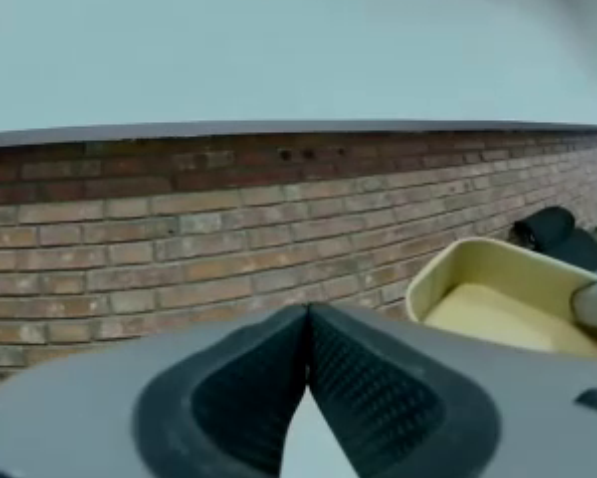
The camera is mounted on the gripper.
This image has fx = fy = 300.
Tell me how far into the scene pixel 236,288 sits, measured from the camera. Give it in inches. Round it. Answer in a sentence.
Seen from the camera, pixel 236,288 lies at a depth of 31 inches.

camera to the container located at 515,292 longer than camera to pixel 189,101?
Nope.

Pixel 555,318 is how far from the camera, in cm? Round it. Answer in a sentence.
The distance from the camera to pixel 555,318 is 18 centimetres.

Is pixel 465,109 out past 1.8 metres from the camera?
Nope.

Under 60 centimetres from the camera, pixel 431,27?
Nope.

